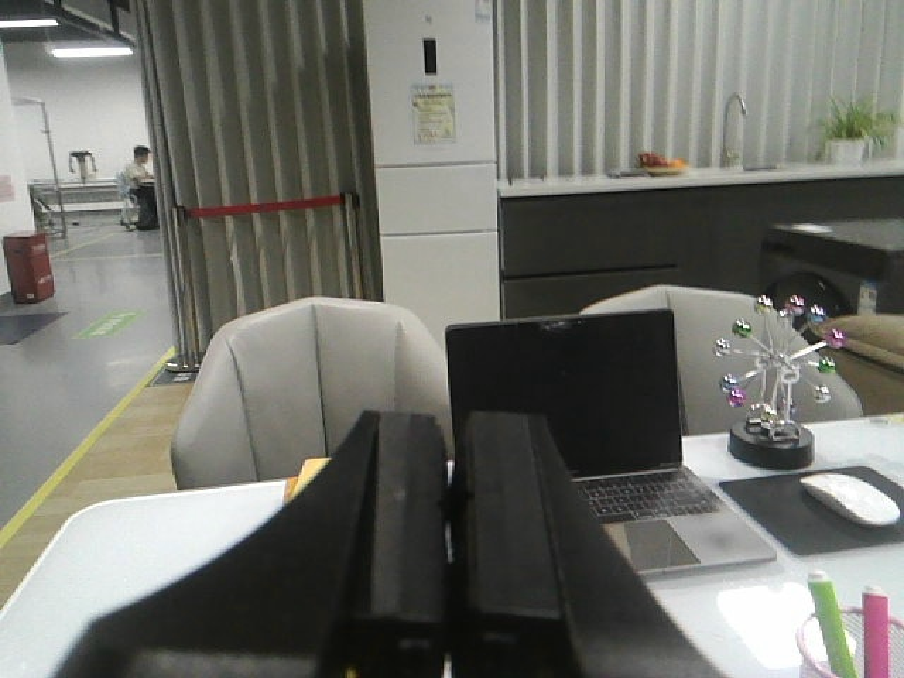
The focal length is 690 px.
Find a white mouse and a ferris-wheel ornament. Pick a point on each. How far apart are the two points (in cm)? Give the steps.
White mouse: at (849, 495), depth ≈ 79.1 cm
Ferris-wheel ornament: at (770, 441), depth ≈ 91.6 cm
Difference across the image ≈ 4.9 cm
Depth difference = 91.6 - 79.1 = 12.5 cm
Total distance = sqrt(difference across the image^2 + depth difference^2) = sqrt(4.9^2 + 12.5^2) = 13.4 cm
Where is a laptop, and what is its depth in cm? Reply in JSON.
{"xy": [598, 375], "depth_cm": 88.6}
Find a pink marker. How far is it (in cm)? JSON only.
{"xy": [873, 596], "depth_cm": 48.5}
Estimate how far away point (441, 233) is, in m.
3.445
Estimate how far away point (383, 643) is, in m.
0.073
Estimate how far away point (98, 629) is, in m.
0.062
